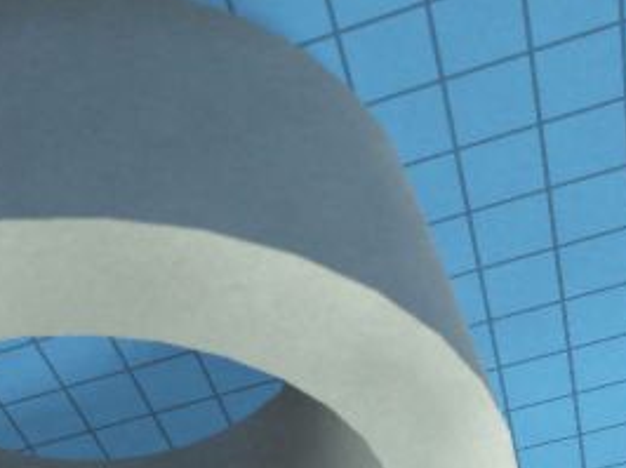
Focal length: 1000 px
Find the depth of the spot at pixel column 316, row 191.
102 mm
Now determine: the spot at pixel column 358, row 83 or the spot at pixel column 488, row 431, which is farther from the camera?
The spot at pixel column 358, row 83
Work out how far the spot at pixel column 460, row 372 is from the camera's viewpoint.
102 mm
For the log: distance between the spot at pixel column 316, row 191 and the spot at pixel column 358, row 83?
38 mm
